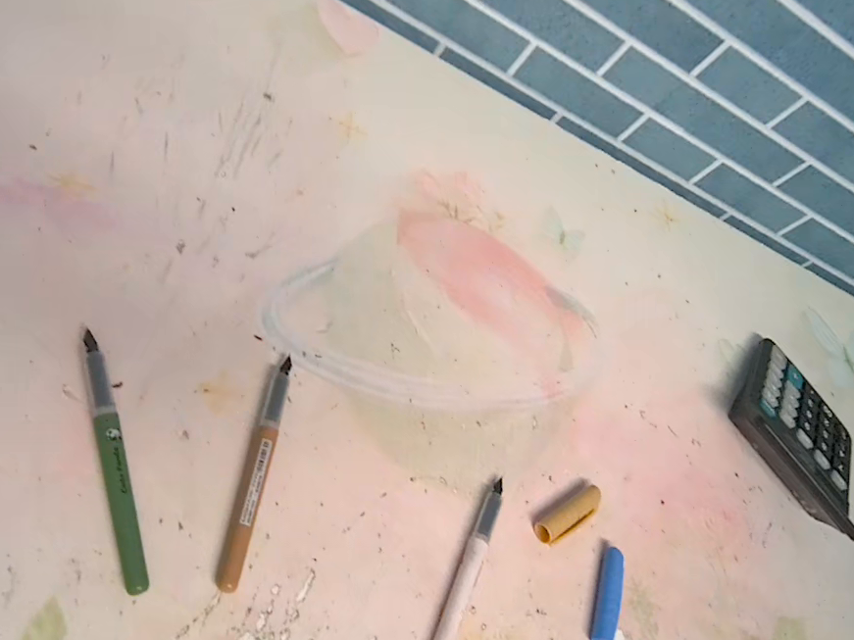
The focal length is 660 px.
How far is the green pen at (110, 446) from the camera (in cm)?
30.3
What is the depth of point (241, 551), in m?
0.328
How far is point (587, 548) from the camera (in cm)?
43.4
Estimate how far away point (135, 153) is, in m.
0.393
